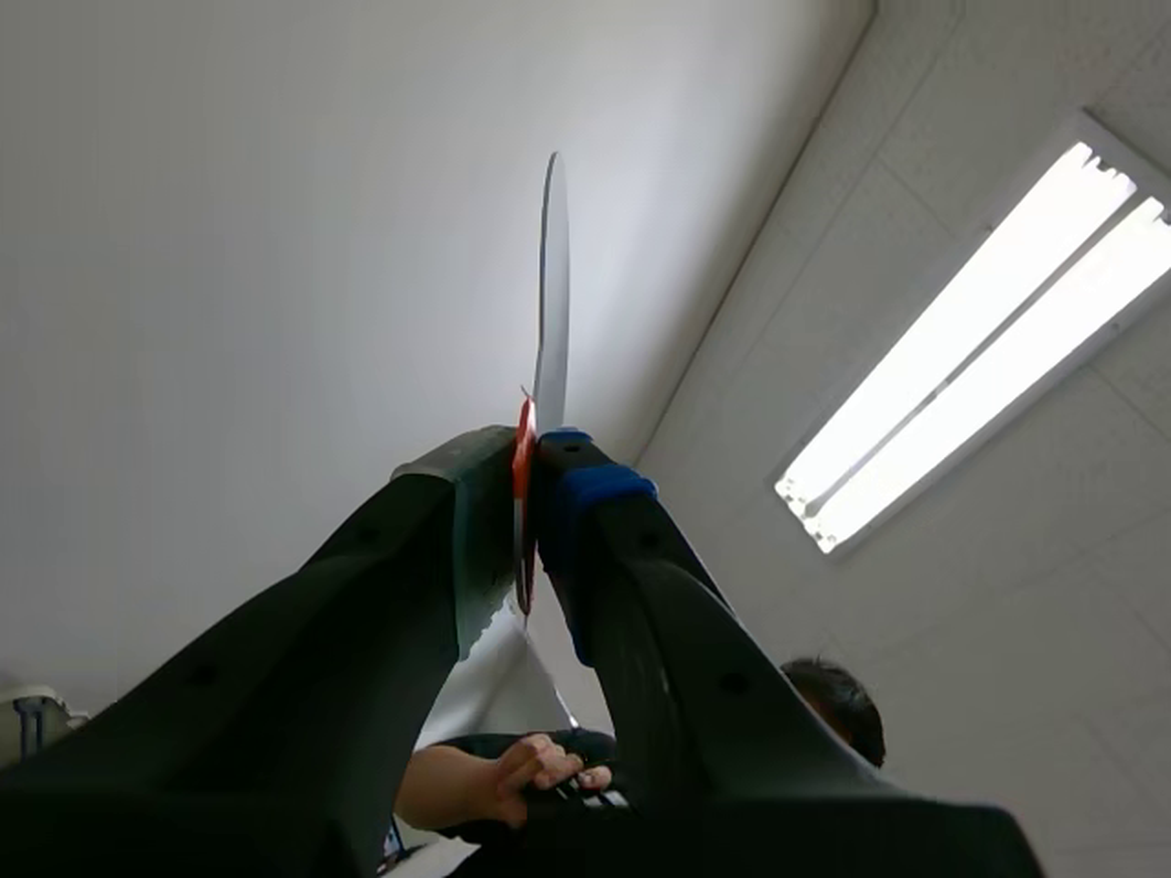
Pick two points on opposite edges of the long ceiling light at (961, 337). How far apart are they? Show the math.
Physical size ≈ 26.5 cm
Opposite edges: (931, 303), (1014, 398)
Size in the image = sqrt((1014 - 931)^2 + (398 - 303)^2) = 126 px
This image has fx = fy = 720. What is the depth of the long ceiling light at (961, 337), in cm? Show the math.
Depth = focal length * physical size / size in the image = 720 * 26.5 / 126 = 151.4 cm
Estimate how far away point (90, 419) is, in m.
1.22
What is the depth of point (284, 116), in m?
1.00
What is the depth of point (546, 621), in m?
2.54
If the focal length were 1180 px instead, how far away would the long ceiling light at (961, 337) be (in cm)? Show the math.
Depth = focal length * physical size / size in the image = 1180 * 26.5 / 126 = 248.2 cm
